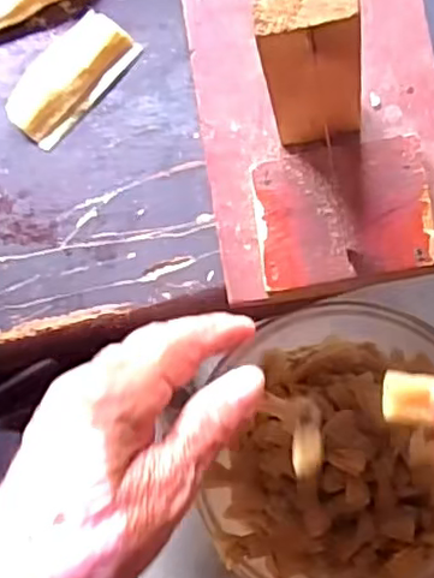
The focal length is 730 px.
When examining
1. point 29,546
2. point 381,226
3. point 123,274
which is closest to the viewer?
point 29,546

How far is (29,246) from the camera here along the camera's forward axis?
0.401 m

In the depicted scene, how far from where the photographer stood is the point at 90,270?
15.33 inches

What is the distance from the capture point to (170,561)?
744 mm

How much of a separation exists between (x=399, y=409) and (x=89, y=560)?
115mm

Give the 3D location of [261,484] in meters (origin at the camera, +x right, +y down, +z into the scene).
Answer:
(0.036, 0.161, 0.582)

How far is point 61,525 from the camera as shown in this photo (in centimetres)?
22.4

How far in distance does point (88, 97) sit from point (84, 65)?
0.016m

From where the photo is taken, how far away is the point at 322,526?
55.2 cm

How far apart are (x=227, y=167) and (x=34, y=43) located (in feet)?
0.453

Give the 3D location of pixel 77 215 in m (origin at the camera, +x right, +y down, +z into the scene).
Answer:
(-0.072, -0.037, 0.400)

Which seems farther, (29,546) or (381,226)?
(381,226)

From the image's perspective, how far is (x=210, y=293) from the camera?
0.373 m

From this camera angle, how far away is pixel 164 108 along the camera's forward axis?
0.406 metres

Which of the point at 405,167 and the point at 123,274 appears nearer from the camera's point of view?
the point at 405,167

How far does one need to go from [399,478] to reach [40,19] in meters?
0.409

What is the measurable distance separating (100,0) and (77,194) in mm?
110

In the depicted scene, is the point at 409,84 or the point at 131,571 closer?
the point at 131,571

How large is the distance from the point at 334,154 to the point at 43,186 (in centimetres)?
15.8

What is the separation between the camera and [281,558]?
1.861ft

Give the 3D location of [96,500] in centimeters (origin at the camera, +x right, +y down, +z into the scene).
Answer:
(-3.8, 6.8, 22.9)

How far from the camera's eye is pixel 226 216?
0.366 meters

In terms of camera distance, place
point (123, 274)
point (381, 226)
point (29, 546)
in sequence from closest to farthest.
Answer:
point (29, 546) → point (381, 226) → point (123, 274)
